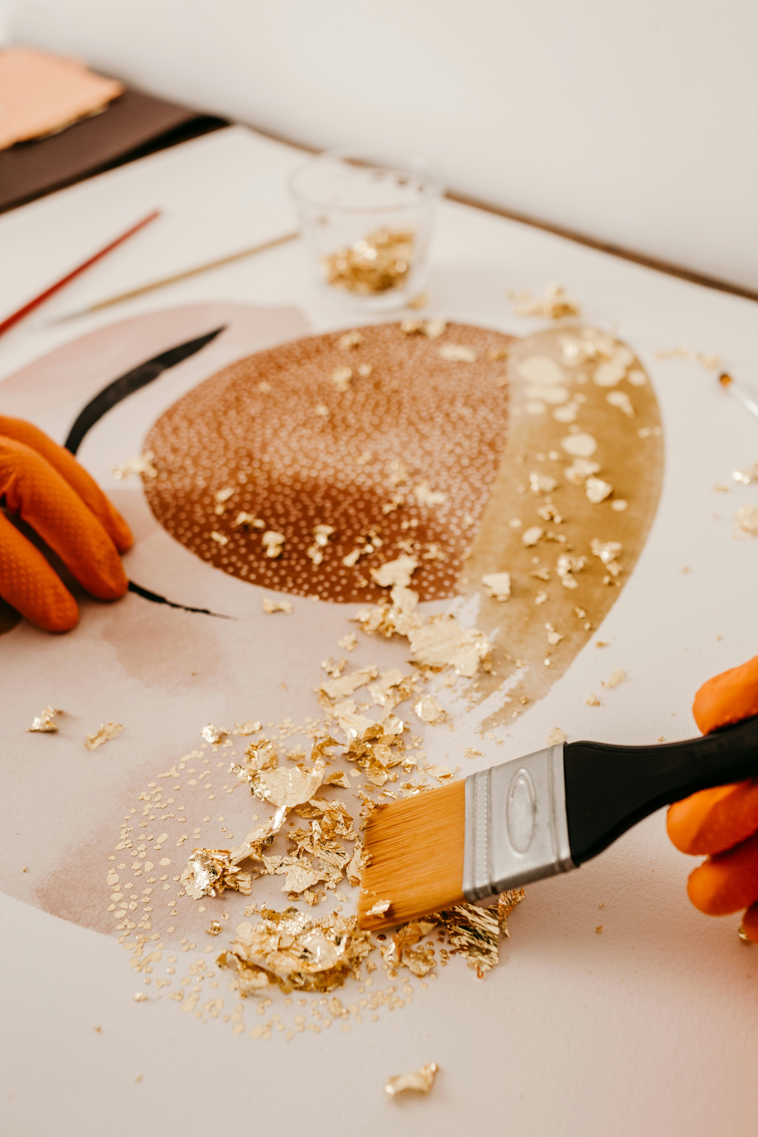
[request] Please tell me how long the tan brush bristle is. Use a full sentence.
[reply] The estimated length of the tan brush bristle is 4.7 centimeters.
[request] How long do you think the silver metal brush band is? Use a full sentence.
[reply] The maximum extent of the silver metal brush band is roughly 4.3 centimeters.
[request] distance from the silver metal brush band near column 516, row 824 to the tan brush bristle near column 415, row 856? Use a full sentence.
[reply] From the silver metal brush band near column 516, row 824 to the tan brush bristle near column 415, row 856 it is 3.1 centimeters.
